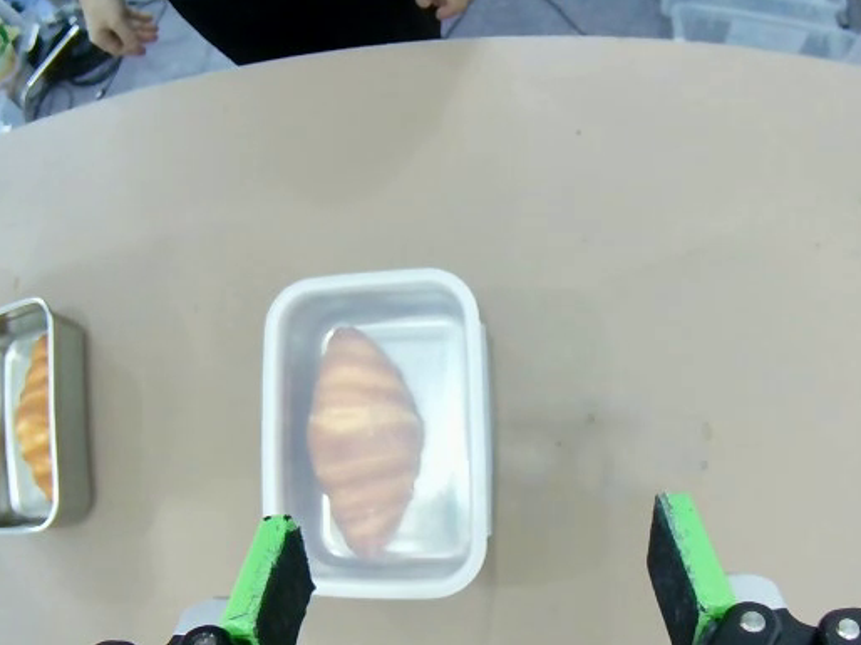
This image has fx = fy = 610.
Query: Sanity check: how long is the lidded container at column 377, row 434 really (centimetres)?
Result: The real-world length of the lidded container at column 377, row 434 comes to approximately 19.4 centimetres.
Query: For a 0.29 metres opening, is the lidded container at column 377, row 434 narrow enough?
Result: yes
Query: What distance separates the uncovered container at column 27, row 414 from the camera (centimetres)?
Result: Relative to the camera, the uncovered container at column 27, row 414 sits at a depth of 39.2 centimetres.
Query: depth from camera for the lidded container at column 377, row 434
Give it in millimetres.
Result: Looking through the camera, the lidded container at column 377, row 434 is about 361 millimetres away.
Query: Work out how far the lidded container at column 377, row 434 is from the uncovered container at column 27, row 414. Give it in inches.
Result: Taking depth into account, the lidded container at column 377, row 434 and the uncovered container at column 27, row 414 are 11.5 inches apart.
